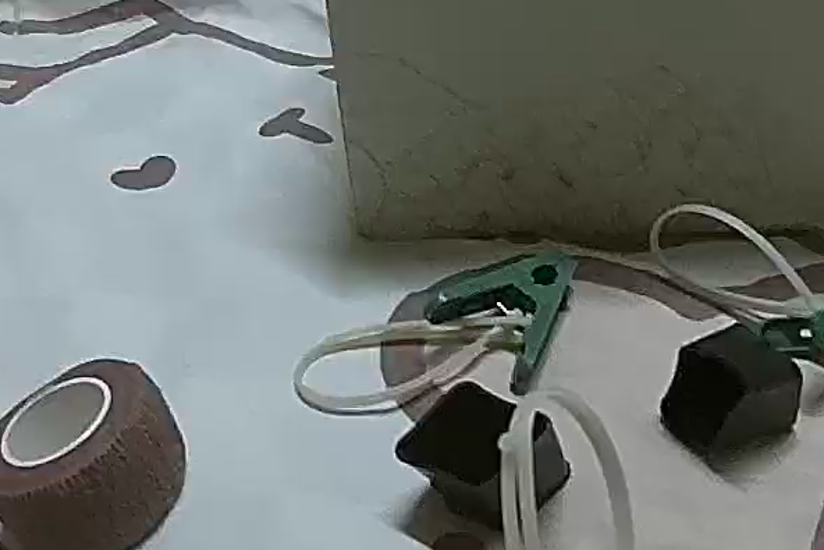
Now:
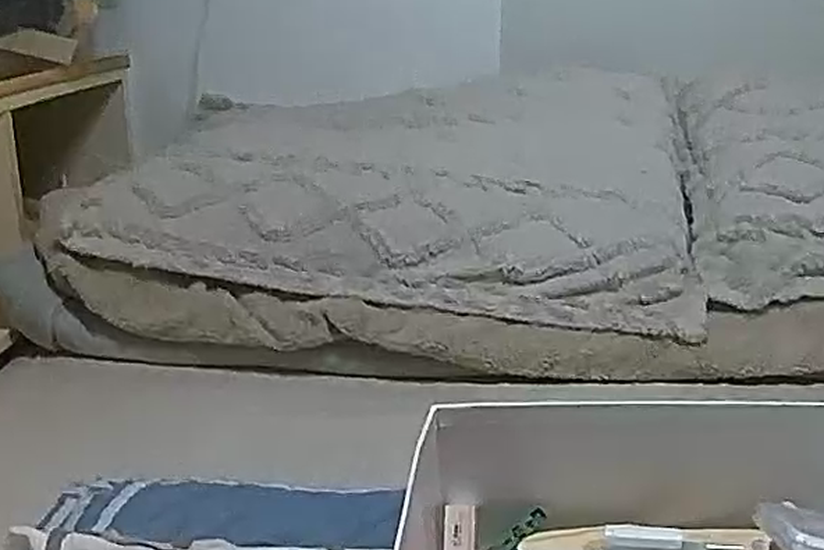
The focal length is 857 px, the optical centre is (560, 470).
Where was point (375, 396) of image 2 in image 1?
out of view
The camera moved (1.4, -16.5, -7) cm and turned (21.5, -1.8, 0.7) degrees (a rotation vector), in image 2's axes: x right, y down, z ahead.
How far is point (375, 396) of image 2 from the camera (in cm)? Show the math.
In image 1: out of view, so can't triangulate
Depth by eye ≈ 79.9 cm
